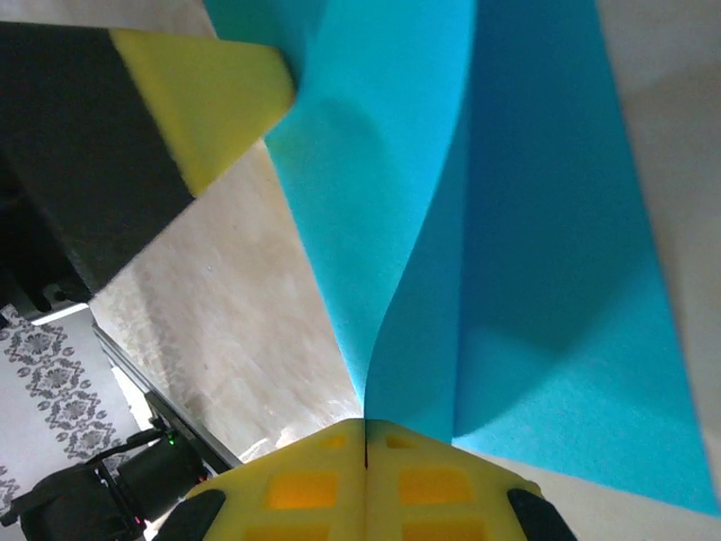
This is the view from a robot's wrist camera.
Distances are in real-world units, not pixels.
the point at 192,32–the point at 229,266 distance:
96 millimetres
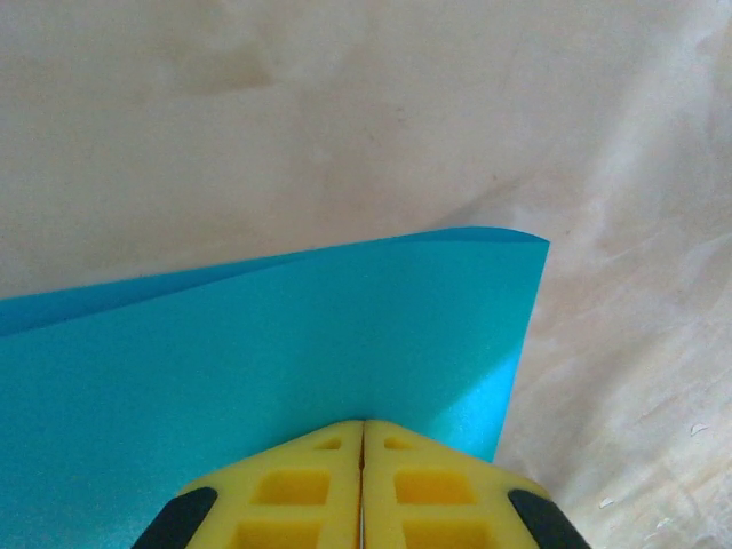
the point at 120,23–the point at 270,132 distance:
20 millimetres
